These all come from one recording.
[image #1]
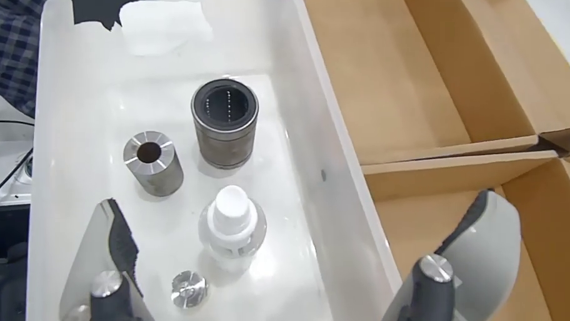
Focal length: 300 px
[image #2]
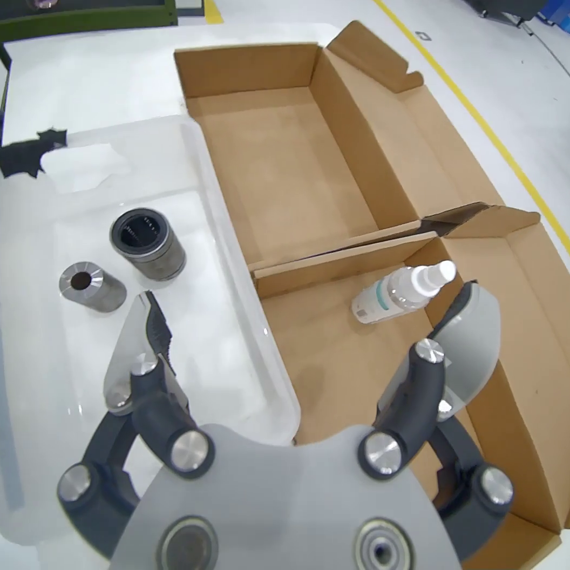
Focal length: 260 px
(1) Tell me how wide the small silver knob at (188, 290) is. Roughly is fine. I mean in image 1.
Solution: roughly 1 inch
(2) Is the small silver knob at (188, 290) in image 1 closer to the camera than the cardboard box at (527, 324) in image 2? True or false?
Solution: true
